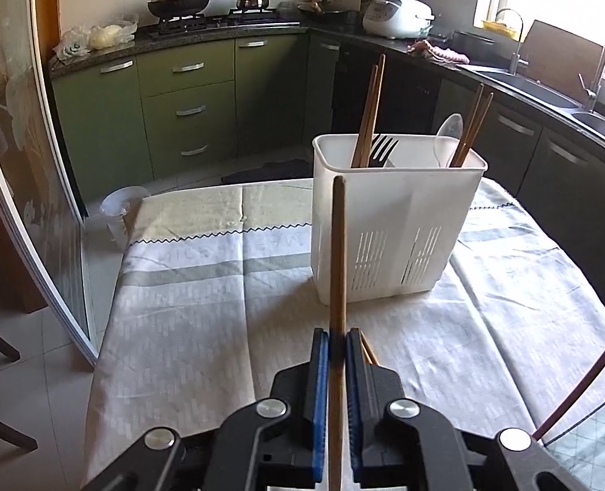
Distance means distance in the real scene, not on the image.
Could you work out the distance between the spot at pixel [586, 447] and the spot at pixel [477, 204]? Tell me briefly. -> Straight line: 39.2 centimetres.
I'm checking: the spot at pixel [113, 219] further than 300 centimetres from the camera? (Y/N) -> N
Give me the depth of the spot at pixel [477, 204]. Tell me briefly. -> 50.6 centimetres or so.
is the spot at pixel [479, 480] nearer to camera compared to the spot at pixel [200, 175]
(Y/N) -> Y
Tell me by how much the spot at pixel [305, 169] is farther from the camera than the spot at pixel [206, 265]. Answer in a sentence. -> The spot at pixel [305, 169] is farther by 155.6 centimetres.
